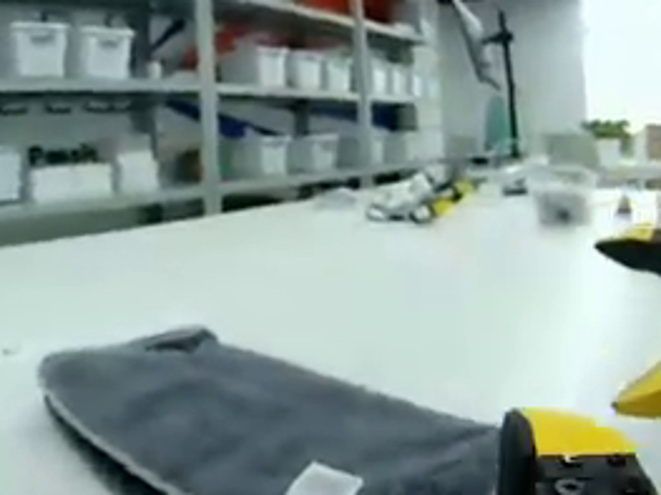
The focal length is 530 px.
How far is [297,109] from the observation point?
164.47 inches

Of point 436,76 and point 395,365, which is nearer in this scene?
point 395,365

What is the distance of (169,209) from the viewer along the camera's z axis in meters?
3.237

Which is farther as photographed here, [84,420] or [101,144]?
[101,144]

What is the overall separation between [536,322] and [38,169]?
2.384m

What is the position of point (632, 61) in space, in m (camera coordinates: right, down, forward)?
(3.344, -1.754, 4.769)

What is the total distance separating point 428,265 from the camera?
86.0 cm

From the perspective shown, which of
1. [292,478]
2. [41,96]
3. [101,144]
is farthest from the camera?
[101,144]

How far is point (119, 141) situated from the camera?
2754mm

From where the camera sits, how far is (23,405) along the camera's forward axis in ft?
1.224

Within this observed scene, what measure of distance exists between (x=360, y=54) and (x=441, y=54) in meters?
2.459

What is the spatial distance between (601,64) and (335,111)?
312.7 centimetres

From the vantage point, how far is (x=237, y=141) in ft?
10.954

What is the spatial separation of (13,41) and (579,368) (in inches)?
87.31

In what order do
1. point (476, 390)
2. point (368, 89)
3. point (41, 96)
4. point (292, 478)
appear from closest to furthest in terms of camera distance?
point (292, 478), point (476, 390), point (41, 96), point (368, 89)

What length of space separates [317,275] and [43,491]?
58.0 cm

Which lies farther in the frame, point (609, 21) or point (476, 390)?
point (609, 21)

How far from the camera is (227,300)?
690 millimetres

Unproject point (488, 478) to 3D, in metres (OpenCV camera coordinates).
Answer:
(0.092, 0.123, 0.261)

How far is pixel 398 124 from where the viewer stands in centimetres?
491.6

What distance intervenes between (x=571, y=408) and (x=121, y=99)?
3067 millimetres

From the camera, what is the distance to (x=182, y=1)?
2.756 meters

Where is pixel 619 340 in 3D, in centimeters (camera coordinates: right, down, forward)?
(31.9, 10.5, 51.0)
